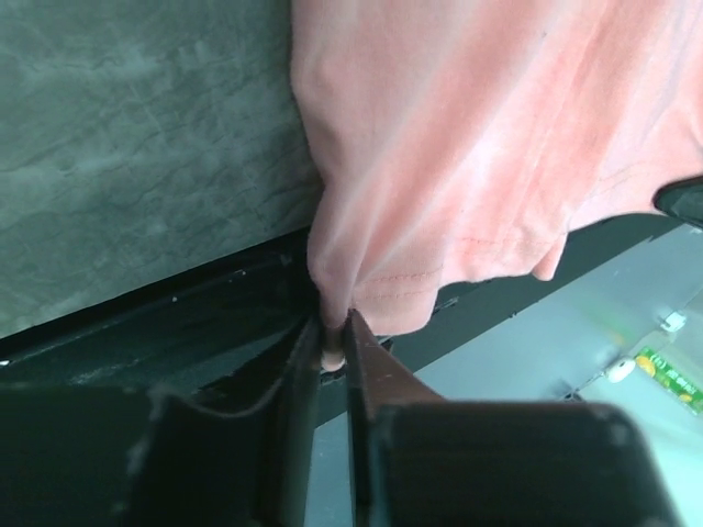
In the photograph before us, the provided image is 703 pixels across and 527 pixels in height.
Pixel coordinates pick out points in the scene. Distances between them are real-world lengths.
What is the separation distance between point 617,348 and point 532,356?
0.344 m

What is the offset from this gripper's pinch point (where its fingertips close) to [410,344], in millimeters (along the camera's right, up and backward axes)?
(35, -20, -58)

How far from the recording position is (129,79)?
79 mm

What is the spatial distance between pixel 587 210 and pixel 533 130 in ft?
0.284

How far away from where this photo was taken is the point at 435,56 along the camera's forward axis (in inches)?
3.92

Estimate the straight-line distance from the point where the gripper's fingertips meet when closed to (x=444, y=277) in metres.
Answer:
0.049

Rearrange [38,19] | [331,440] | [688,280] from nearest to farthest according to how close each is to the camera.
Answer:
1. [38,19]
2. [331,440]
3. [688,280]

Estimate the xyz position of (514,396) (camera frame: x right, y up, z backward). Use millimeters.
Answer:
(166, -131, -430)

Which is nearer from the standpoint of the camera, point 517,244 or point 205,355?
point 205,355

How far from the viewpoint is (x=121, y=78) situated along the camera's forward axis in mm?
78

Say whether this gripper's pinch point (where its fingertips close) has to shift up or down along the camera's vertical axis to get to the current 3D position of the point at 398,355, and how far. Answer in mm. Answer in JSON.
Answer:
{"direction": "down", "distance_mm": 25}

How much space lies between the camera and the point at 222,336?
137mm

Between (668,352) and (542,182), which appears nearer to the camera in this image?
(542,182)

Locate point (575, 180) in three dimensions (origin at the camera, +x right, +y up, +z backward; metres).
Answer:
(0.078, 0.030, -0.148)

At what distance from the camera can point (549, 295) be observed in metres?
0.277

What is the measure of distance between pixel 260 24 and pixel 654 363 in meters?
0.801

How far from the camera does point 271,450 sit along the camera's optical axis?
0.218 feet

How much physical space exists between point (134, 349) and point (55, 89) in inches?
2.85

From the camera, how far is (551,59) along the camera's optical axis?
0.401 ft

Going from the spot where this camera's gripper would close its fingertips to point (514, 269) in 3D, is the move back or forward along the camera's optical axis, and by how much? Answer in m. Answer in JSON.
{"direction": "forward", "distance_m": 0.028}

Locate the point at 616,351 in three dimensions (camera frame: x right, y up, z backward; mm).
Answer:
(387, -124, -618)

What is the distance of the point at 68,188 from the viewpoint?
8.5 centimetres

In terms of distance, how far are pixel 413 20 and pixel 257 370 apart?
0.082 metres

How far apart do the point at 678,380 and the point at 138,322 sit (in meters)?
0.797

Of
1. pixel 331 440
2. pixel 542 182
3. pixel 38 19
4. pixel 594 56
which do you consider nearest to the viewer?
pixel 38 19

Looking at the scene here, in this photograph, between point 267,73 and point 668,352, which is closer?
point 267,73

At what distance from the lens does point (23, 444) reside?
0.031m
